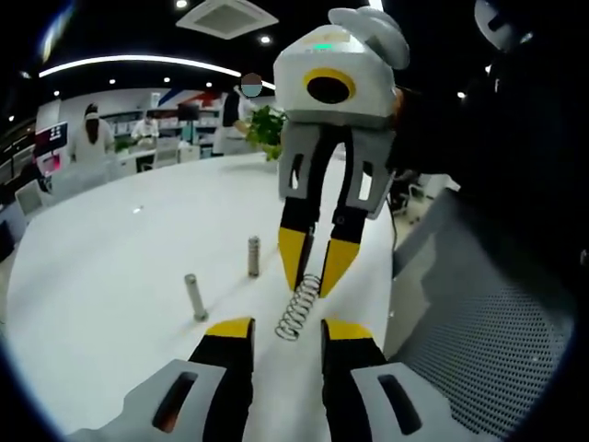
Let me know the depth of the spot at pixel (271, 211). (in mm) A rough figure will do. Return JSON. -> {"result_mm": 467}
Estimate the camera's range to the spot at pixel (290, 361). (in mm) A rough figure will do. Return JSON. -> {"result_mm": 151}
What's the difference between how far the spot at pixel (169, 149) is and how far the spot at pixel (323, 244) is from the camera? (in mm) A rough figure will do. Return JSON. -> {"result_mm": 1907}
